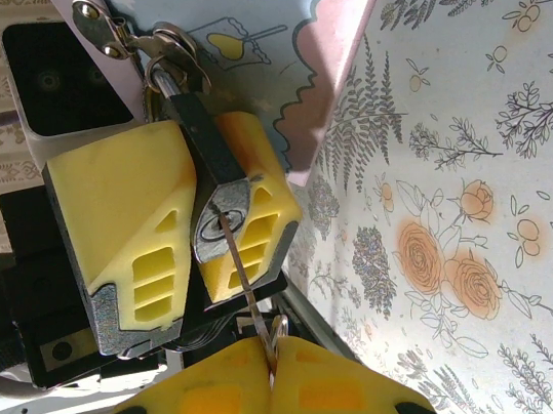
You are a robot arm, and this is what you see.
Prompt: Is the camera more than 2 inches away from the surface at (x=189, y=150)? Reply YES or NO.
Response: YES

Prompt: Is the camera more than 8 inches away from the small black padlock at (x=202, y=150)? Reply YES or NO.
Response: NO

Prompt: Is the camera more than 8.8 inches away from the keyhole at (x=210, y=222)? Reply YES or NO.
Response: NO

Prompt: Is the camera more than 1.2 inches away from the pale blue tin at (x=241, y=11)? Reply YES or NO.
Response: YES

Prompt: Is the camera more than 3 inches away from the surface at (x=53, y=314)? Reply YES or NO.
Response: YES

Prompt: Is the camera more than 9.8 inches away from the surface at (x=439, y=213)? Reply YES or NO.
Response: NO

